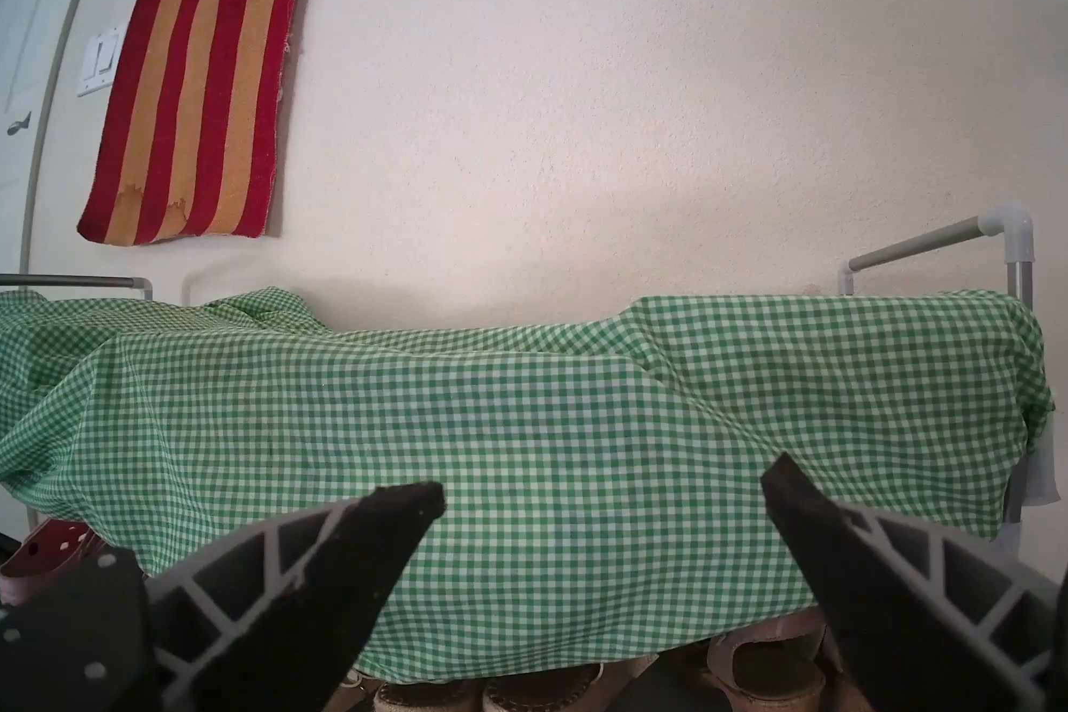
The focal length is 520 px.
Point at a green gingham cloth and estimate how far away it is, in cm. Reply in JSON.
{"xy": [601, 453], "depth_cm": 22.9}
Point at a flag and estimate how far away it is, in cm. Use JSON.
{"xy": [185, 160], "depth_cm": 63.8}
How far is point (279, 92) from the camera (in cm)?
61.5
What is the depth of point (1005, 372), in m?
0.219
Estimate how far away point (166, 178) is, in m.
0.642
